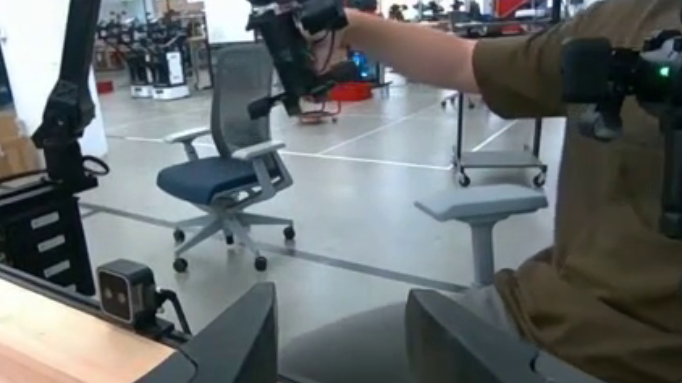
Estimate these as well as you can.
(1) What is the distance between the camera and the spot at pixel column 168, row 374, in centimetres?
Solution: I'd estimate 6 cm.
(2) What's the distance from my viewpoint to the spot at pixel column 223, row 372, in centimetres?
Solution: 7 cm or so.
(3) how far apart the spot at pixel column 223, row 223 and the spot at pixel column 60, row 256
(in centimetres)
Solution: My estimate is 181 cm.
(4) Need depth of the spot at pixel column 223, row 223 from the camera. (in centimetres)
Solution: I'd say 261 cm.
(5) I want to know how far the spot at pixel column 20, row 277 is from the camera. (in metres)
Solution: I'd say 0.54 m.
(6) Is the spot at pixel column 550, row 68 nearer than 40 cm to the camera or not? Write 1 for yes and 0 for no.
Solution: 0
